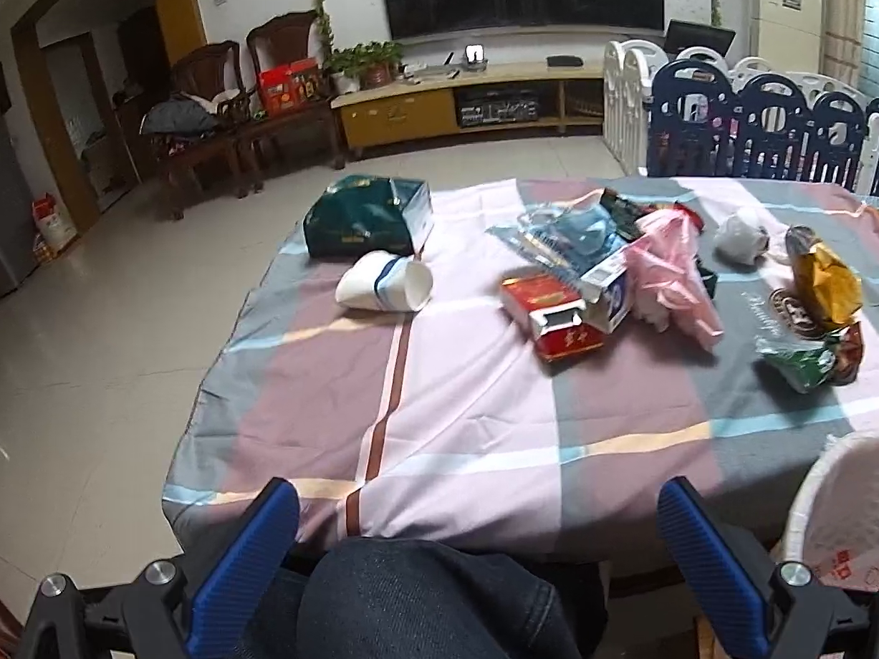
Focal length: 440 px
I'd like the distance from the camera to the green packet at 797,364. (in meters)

0.313 m.

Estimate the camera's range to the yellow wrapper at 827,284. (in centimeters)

35.9 cm or so.

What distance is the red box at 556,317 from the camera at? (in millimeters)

The red box at 556,317 sits about 393 mm away.

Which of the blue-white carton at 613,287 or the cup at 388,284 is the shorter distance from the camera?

Looks like the blue-white carton.

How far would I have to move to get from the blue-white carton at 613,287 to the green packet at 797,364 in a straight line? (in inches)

Around 7.3 in.

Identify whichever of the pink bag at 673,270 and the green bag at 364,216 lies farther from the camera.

Looks like the green bag.

